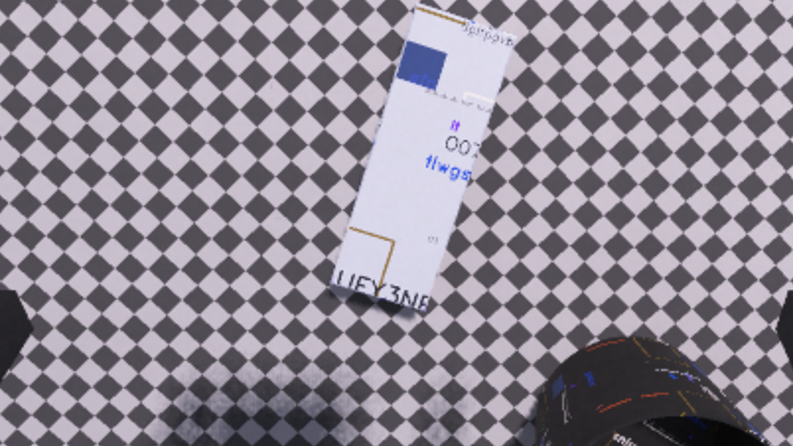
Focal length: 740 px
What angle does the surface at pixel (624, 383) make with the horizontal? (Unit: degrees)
85 degrees
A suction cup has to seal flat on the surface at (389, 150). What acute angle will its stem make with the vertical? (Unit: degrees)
0 degrees
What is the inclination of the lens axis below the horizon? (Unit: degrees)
73 degrees
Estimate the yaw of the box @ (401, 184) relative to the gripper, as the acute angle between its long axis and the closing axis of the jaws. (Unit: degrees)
72 degrees
